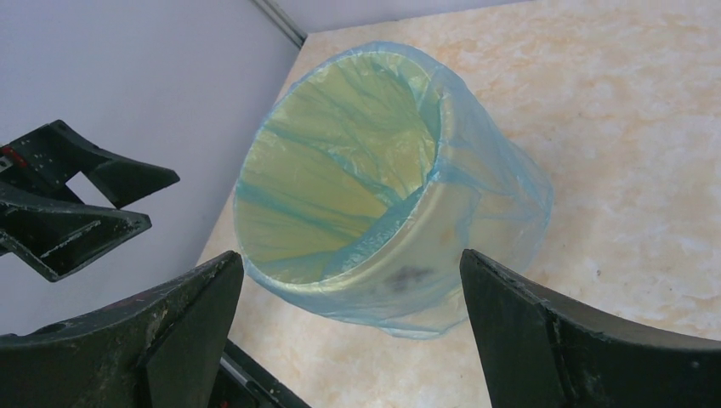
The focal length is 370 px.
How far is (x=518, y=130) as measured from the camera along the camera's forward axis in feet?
1.67

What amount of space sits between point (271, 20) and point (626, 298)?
90.7 centimetres

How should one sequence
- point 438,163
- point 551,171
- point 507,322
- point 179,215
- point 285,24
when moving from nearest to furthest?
point 507,322 → point 438,163 → point 551,171 → point 179,215 → point 285,24

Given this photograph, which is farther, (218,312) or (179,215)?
(179,215)

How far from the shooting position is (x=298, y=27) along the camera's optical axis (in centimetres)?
91.7

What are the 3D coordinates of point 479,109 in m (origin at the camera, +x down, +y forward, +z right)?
(-0.079, 0.296, 0.095)

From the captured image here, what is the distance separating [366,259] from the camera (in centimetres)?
27.0

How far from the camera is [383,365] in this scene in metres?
0.49

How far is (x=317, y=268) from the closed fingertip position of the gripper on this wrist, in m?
0.21

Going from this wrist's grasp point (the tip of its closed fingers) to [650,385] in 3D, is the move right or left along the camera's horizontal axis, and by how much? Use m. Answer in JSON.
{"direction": "right", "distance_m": 0.047}

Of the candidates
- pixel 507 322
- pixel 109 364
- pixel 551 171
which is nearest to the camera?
pixel 109 364

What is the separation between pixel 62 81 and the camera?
631 mm

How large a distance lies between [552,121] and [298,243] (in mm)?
368

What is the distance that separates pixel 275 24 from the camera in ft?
2.98

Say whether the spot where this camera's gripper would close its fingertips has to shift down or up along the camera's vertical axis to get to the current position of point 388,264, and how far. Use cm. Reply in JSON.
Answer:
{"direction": "down", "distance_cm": 2.2}

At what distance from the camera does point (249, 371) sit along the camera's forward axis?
0.62 metres

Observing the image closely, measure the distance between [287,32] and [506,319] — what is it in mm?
974

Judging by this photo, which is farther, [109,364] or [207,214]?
[207,214]

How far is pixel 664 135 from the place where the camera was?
408 millimetres

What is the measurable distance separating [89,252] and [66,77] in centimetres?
51.7

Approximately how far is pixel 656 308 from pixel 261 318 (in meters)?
0.56

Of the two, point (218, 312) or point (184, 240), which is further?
point (184, 240)

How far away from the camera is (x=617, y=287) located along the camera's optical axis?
0.38m

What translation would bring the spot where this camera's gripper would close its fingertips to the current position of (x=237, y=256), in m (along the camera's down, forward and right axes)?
(-0.001, -0.008, -0.043)

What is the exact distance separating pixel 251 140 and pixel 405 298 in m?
0.74

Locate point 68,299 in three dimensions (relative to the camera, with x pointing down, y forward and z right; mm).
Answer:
(179, 697, -561)

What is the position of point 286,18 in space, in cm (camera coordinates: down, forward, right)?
(-46.4, 90.1, -18.5)
